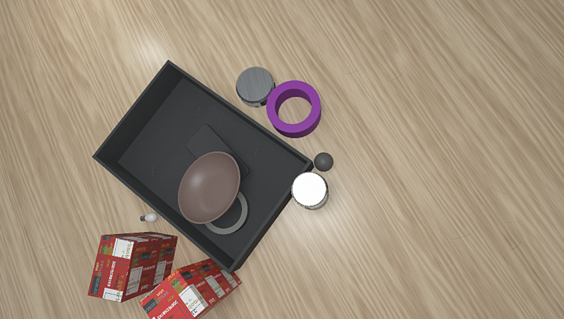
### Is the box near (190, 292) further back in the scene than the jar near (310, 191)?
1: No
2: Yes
1

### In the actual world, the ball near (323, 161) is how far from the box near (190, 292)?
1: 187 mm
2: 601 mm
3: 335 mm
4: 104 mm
3

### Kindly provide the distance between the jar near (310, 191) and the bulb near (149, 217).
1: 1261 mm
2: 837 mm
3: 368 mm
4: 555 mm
3

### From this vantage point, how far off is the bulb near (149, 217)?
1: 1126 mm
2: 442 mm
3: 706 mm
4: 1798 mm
3

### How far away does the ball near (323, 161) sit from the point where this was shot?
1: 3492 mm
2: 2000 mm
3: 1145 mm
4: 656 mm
4

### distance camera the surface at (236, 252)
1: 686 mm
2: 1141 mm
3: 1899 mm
1

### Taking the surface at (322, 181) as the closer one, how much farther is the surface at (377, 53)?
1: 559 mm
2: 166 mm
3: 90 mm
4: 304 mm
2

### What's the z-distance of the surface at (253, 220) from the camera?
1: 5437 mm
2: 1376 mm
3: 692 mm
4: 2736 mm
3

